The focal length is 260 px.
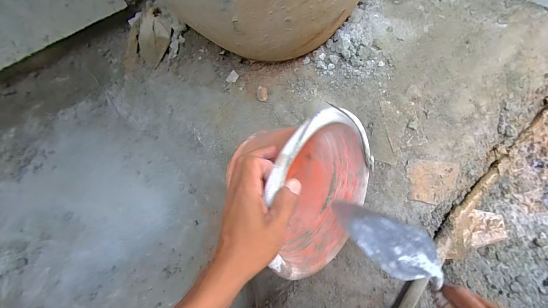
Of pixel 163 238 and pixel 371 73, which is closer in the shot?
pixel 371 73

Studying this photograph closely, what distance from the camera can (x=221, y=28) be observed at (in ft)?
1.548

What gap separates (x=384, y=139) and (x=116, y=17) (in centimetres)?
86.1

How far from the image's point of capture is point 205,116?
0.687 meters

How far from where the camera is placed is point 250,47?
1.763ft

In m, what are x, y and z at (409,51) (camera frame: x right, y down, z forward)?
(0.325, -0.244, 0.621)

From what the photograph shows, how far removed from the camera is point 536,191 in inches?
22.14

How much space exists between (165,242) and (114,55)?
62.0 cm

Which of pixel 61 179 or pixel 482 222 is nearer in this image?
pixel 482 222

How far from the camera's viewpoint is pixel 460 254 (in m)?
0.512

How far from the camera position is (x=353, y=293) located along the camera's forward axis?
0.444 meters

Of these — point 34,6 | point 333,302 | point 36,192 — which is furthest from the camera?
point 36,192

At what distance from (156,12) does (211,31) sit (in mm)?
362

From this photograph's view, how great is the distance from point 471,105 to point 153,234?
0.861 m

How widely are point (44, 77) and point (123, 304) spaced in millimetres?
737

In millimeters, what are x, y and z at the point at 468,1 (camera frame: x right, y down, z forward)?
(518, -407, 692)

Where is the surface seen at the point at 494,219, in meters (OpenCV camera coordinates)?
(0.457, 0.135, 0.537)

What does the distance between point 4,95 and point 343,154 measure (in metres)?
1.031

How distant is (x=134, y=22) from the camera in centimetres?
80.2

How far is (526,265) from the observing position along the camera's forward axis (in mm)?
515

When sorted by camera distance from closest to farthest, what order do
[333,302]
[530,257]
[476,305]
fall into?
[476,305]
[333,302]
[530,257]

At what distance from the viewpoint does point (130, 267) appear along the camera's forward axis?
0.697m

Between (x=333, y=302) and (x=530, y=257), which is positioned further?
(x=530, y=257)
